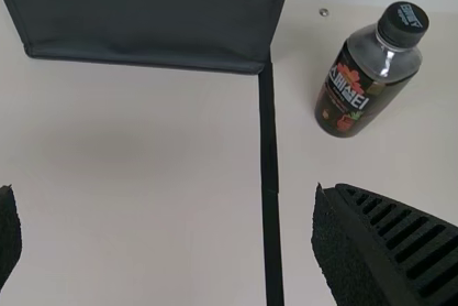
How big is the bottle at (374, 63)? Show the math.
Actual size ≈ 16.4 cm
Edges: (319, 125), (422, 10)
Size in the image = √((422 − 319)² + (125 − 10)²) = 154 px
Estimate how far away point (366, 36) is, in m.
0.399
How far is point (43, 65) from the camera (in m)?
0.521
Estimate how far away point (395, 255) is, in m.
0.083
